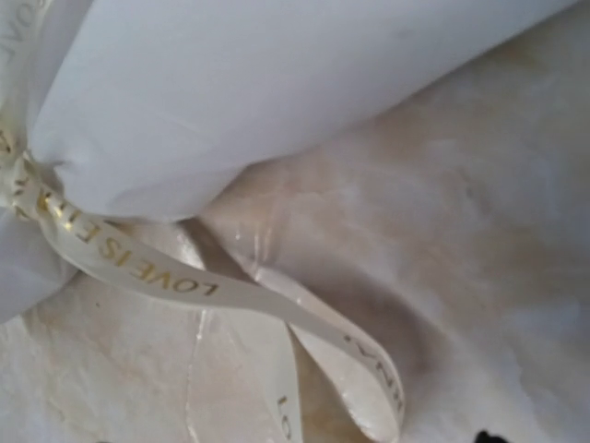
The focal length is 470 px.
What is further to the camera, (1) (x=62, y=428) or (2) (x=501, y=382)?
(1) (x=62, y=428)

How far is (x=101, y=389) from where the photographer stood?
0.225 meters

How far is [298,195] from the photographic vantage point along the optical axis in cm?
18.0

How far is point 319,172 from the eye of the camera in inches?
6.93

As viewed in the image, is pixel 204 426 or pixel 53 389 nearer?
pixel 204 426

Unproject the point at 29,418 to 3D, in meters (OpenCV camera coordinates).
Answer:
(-0.161, 0.121, 0.255)

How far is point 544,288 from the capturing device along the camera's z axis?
0.460 ft

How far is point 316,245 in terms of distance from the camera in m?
0.176

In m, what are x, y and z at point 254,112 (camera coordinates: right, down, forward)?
(-0.009, -0.027, 0.115)

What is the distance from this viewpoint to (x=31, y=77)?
0.525 ft

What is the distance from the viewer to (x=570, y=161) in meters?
0.138

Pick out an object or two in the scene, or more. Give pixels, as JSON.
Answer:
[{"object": "tied ribbon", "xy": [138, 269]}]

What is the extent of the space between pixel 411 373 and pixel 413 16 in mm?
119

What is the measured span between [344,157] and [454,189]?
42 mm

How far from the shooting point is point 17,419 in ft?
0.857

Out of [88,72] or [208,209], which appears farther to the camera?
[208,209]

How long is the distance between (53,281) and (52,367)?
7.3cm

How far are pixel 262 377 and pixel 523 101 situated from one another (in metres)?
0.141
